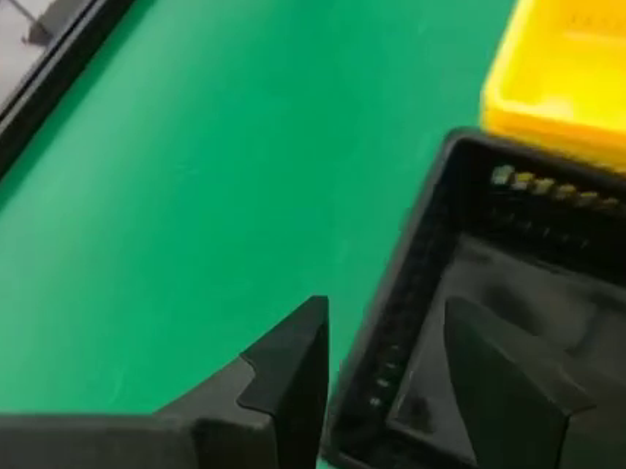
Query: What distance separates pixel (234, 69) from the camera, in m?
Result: 0.313 metres.
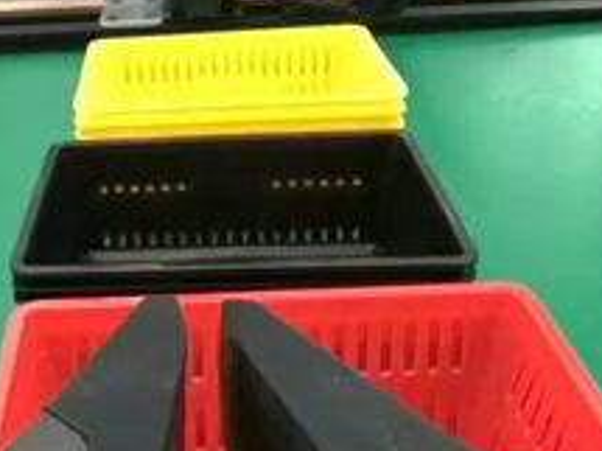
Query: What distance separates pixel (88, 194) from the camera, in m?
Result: 0.397 metres.
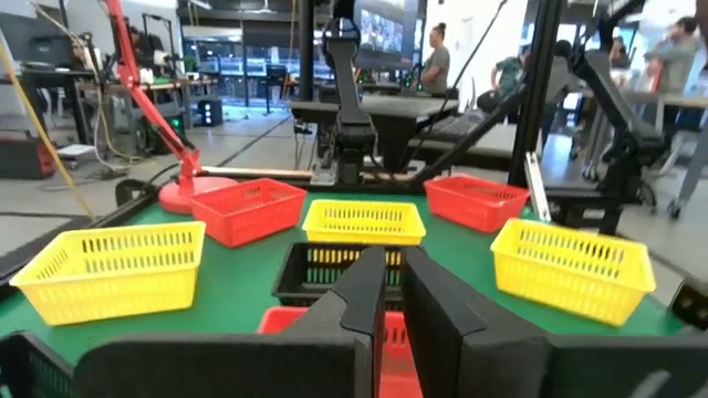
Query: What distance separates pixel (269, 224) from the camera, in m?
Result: 0.539 metres.
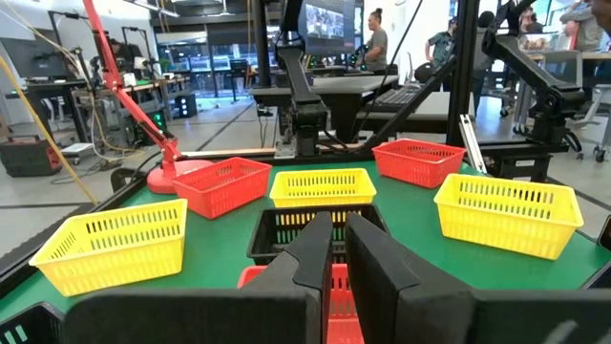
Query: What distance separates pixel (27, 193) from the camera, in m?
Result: 3.050 metres.
